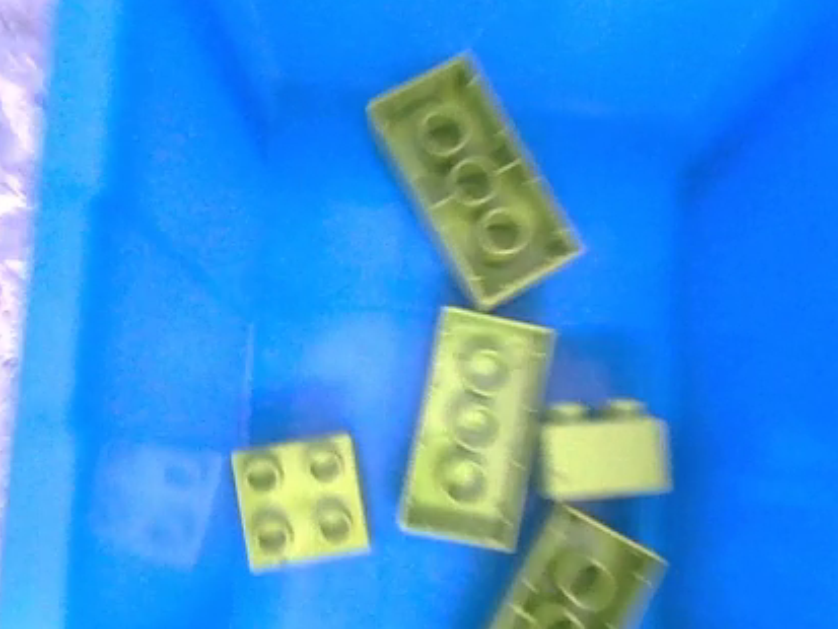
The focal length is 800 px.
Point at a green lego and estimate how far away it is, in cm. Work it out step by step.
Location: (457, 153)
Endpoints: (413, 80), (532, 283)
Size in pixels = sqrt((532 - 413)^2 + (283 - 80)^2) = 235 px
True size: about 6.3 cm
Distance from the camera = focal length * true size / size in pixels = 800 * 6.3 / 235 = 21.4 cm
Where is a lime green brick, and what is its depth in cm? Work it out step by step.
Location: (299, 487)
Endpoints: (240, 512), (360, 491)
Size in pixels = sqrt((360 - 240)^2 + (512 - 491)^2) = 122 px
True size: about 3.1 cm
Distance from the camera = focal length * true size / size in pixels = 800 * 3.1 / 122 = 20.3 cm
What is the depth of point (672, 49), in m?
0.208
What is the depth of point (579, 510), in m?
0.230
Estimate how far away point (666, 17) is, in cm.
19.3
